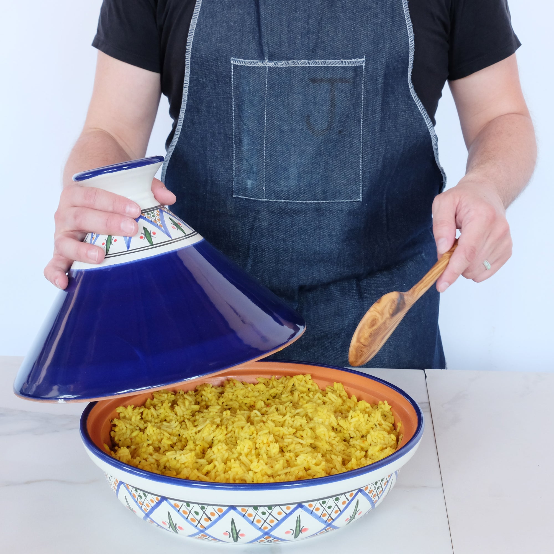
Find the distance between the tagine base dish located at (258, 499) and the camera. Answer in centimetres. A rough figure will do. 87
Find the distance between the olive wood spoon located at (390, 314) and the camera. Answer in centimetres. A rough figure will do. 102
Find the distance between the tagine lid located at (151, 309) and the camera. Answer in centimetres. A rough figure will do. 93
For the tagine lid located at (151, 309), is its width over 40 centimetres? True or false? false
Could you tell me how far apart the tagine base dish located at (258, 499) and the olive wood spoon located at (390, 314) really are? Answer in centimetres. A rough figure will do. 27
